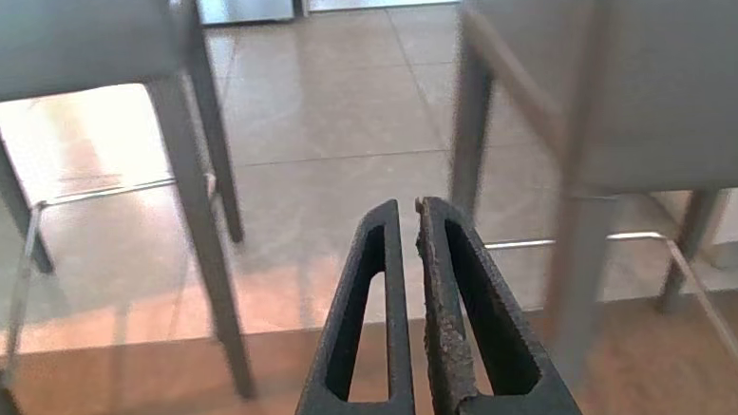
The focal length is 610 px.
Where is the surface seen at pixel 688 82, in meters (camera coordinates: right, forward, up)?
(0.205, 0.392, 0.080)

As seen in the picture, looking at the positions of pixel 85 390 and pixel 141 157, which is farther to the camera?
pixel 141 157

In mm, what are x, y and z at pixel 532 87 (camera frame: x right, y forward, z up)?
(135, 507, 98)

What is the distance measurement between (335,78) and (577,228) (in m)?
1.58

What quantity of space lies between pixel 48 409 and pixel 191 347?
0.765 ft

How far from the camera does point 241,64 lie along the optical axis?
2068 millimetres

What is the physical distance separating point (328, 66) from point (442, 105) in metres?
0.47

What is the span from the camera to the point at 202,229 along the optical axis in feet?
2.44

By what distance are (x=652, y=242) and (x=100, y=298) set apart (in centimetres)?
107.2

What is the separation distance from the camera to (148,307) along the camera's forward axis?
1.10 m

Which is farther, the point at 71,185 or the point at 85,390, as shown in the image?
the point at 71,185

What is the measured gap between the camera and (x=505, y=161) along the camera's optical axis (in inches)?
58.39

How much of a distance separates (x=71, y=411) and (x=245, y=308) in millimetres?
326

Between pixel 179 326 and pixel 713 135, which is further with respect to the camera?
pixel 179 326

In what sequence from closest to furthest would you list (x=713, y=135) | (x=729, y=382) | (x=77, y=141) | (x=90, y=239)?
(x=713, y=135)
(x=729, y=382)
(x=90, y=239)
(x=77, y=141)

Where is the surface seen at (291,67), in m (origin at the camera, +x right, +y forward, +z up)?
(-0.258, 2.026, 0.458)

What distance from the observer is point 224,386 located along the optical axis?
37.31 inches

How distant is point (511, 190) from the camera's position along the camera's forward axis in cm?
138.0

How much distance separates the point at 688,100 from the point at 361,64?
1706 millimetres

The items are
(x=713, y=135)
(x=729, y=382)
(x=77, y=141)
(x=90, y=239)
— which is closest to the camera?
(x=713, y=135)

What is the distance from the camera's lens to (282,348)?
1.01 meters

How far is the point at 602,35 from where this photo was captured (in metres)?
0.38

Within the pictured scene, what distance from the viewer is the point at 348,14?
247.4 centimetres
